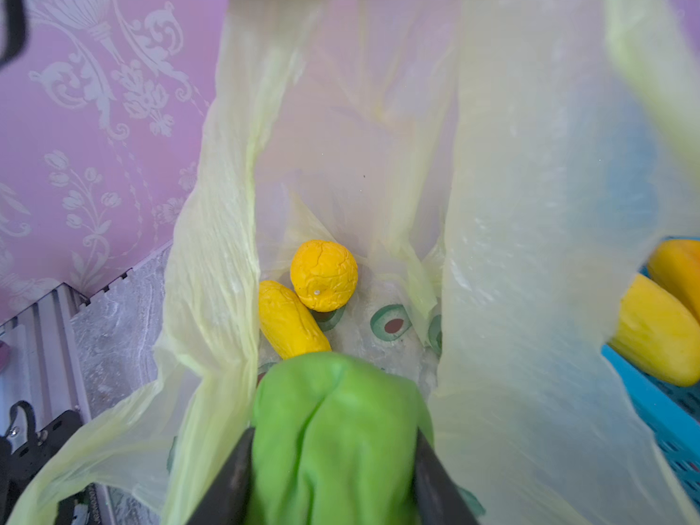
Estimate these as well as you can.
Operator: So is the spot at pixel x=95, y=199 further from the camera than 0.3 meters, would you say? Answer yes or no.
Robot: yes
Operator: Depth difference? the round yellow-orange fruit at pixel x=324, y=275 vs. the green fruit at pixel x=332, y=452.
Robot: 0.235 meters
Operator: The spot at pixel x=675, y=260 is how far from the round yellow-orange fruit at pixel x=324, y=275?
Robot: 0.291 meters
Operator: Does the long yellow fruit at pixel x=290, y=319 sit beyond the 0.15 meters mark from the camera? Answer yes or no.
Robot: yes
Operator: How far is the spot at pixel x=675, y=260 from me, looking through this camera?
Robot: 0.279 meters
